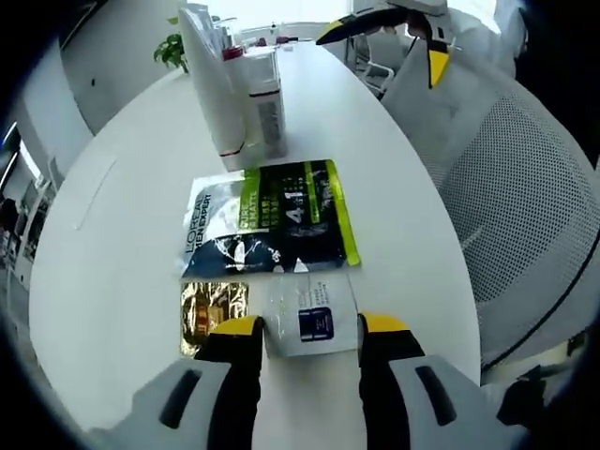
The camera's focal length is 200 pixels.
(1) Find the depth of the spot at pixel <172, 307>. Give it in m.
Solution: 0.134 m
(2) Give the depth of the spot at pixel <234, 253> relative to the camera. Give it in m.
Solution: 0.155 m
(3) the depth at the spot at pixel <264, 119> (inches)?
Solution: 6.7 in
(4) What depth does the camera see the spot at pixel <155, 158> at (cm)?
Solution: 24.6 cm
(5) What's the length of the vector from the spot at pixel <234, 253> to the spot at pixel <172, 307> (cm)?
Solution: 7.8 cm
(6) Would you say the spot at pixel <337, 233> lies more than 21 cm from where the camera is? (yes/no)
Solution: no
